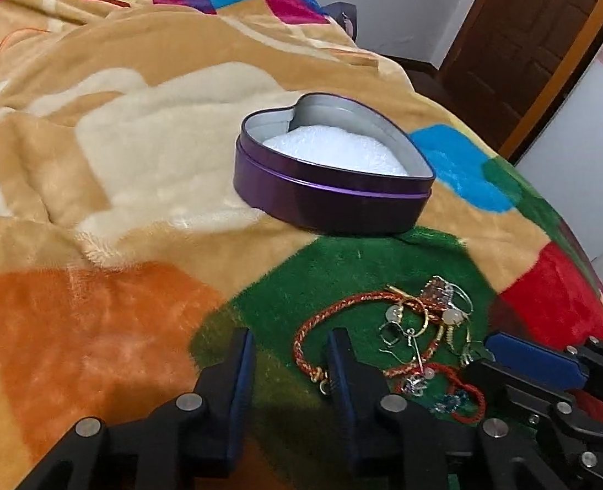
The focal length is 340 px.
- The spot at (372,382) — depth?
- approximately 3.4 in
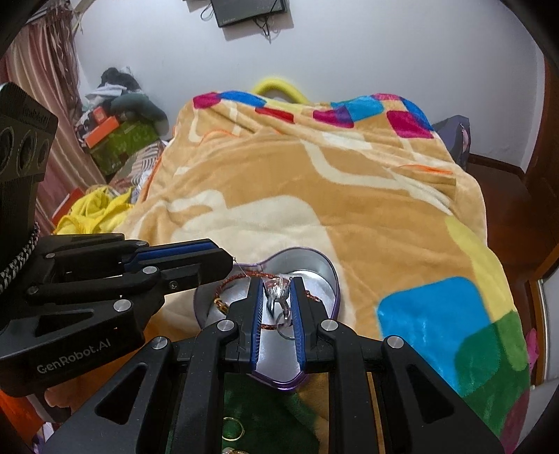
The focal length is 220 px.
- The heart-shaped purple-rimmed metal tin at (328,275) — depth?
- approximately 5.5 in
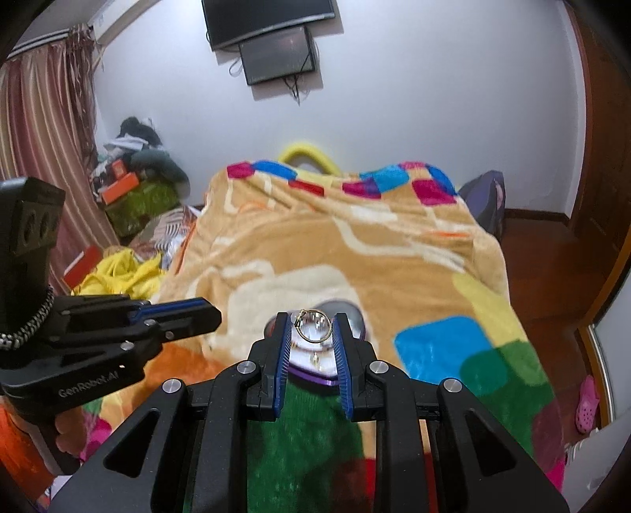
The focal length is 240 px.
- The spot at (371,354) — depth?
- approximately 3.4 in
